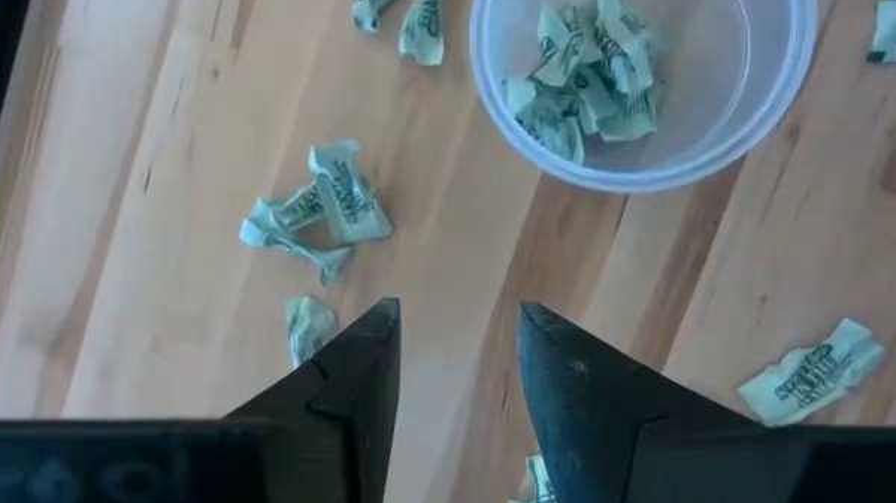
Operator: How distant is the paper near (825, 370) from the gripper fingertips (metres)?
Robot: 0.215
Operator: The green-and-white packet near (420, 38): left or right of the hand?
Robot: left
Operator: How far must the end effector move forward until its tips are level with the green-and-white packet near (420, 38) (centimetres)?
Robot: 16.9
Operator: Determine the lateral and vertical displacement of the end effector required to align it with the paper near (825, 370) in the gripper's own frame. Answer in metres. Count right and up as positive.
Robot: (0.178, -0.077)
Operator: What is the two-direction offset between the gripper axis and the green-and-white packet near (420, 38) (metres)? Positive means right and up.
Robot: (-0.011, 0.070)
